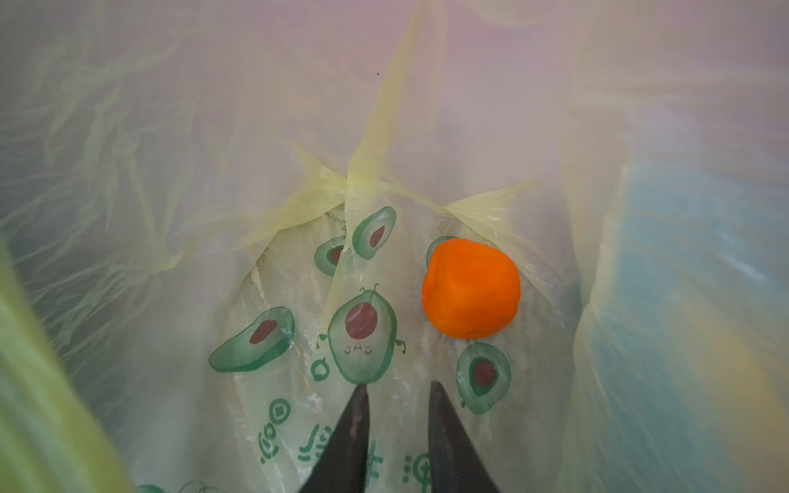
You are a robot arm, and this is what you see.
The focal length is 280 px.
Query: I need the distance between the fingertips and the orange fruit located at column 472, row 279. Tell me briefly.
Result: Looks like 0.13 m.
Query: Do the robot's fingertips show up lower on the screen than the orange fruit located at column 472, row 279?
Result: Yes.
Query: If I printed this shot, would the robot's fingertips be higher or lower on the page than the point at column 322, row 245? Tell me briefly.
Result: In the shot, the robot's fingertips appear lower than the point at column 322, row 245.
